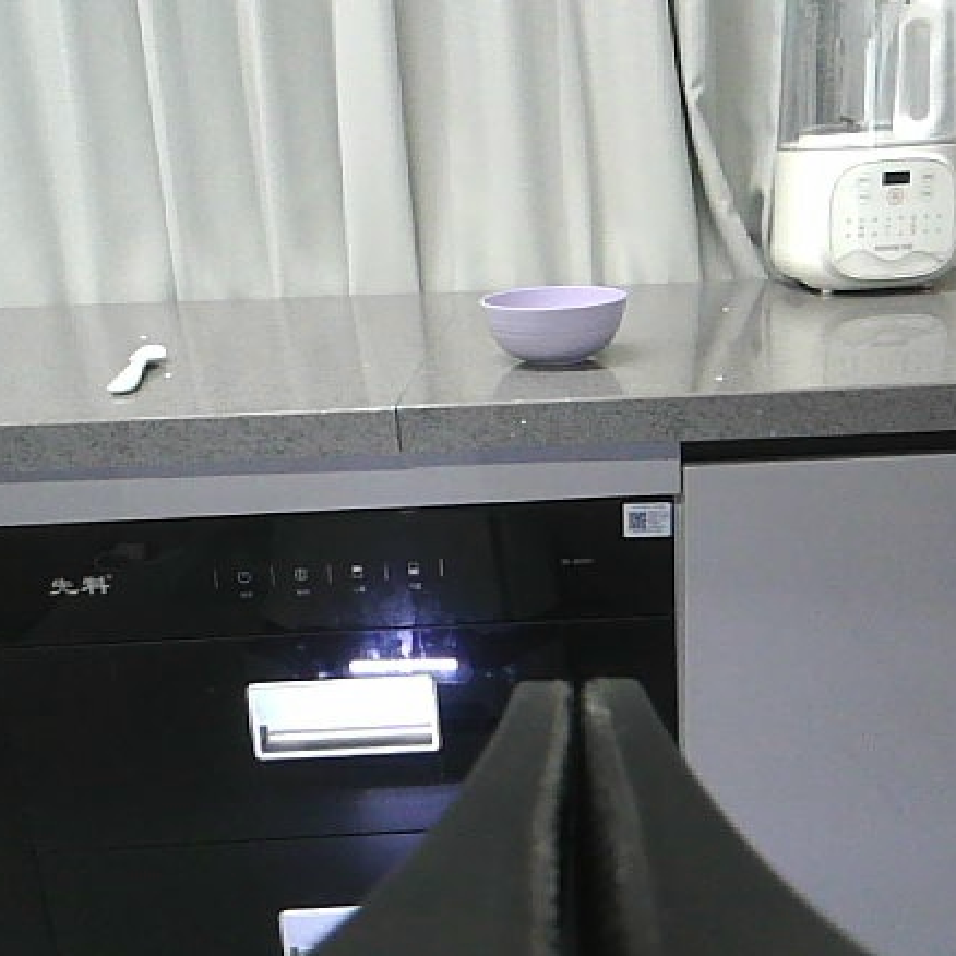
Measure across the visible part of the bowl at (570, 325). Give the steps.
Actual size: about 11.3 cm
Opposite edges: (490, 325), (618, 325)
Size in pixels = 618 - 490 = 128 px
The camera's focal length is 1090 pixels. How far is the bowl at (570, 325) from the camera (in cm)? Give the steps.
Distance from the camera = focal length * actual size / size in pixels = 1090 * 11.3 / 128 = 96.2 cm
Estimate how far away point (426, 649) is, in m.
0.949
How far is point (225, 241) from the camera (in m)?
1.458
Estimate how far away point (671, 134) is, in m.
1.413
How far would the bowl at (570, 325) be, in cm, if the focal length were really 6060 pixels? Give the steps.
Distance from the camera = focal length * actual size / size in pixels = 6060 * 11.3 / 128 = 535.0 cm
